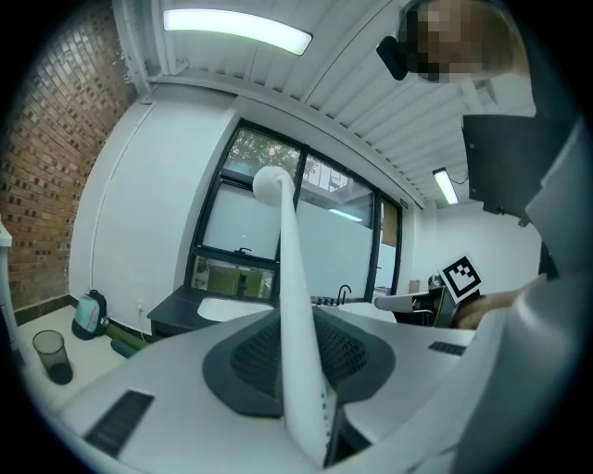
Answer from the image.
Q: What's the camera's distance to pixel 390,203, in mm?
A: I'd estimate 4381 mm.
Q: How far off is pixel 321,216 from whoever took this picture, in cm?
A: Its depth is about 295.8 cm.
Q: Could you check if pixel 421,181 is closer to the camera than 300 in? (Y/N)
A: Y.
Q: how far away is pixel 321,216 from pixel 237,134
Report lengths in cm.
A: About 234.7 cm.
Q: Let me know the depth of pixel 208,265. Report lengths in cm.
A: That's 181.1 cm.
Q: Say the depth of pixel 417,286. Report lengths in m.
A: Approximately 4.088 m.
